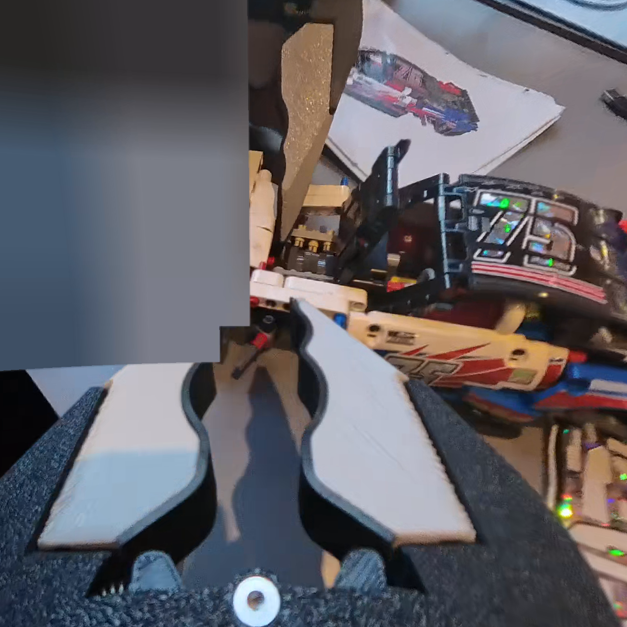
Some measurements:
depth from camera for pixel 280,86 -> ~20.5 centimeters
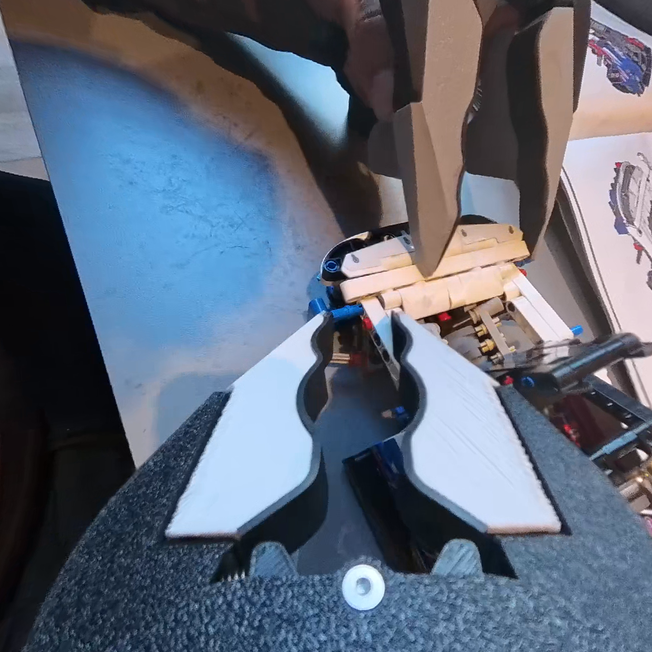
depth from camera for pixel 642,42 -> ~29.5 centimeters
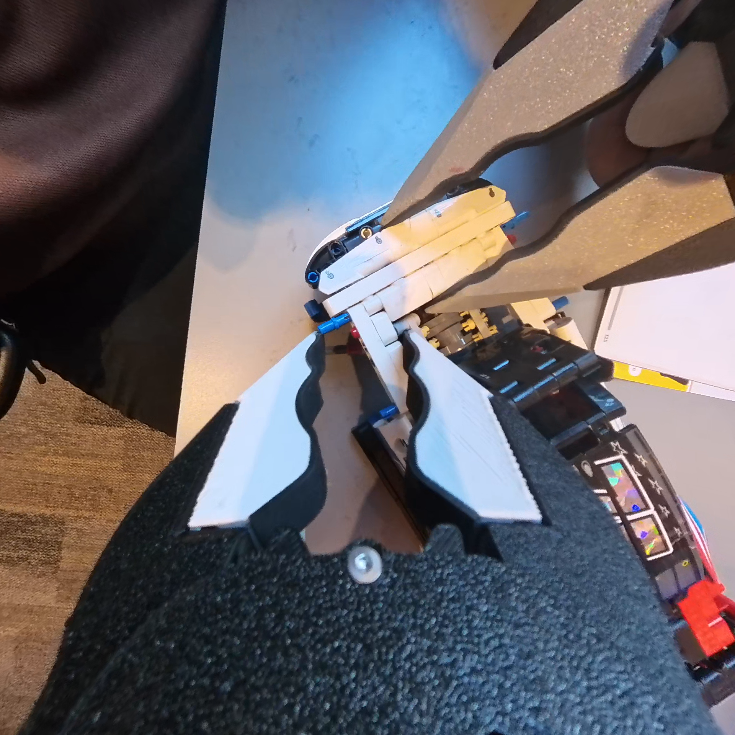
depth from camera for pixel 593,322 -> ~19.4 centimeters
